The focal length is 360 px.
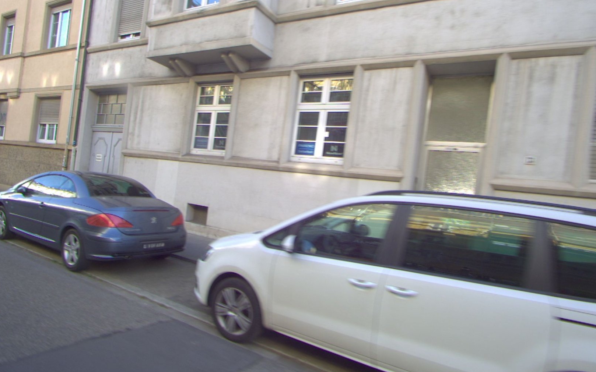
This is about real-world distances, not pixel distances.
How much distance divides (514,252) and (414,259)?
2.29 ft

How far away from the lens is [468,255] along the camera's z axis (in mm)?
2738

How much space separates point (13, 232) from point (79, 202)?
2322mm

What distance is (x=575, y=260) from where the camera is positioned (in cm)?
244

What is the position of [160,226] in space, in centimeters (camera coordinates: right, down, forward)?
(-222, 63, 580)

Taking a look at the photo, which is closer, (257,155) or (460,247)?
(460,247)

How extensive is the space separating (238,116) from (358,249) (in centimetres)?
547

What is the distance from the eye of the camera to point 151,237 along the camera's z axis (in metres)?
5.60

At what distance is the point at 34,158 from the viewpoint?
13.8 m

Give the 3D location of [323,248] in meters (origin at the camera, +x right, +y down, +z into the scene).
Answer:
(0.25, 0.61, 3.66)

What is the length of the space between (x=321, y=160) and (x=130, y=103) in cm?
673

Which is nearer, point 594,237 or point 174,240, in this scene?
point 594,237

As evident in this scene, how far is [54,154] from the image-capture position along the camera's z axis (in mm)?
13087

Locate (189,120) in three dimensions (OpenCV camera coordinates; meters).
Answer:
(-2.93, -1.70, 9.81)

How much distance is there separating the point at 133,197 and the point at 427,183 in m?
5.45

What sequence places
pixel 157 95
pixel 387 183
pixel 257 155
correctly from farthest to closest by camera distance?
pixel 157 95 → pixel 257 155 → pixel 387 183

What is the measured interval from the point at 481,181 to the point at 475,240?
4.57 metres

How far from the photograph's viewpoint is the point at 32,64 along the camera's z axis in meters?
14.5

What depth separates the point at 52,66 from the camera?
44.9ft

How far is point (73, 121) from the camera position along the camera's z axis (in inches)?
499

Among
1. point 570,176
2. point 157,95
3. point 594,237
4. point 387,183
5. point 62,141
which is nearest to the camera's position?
point 594,237

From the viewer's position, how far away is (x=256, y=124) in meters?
8.71

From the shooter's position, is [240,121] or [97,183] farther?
[240,121]
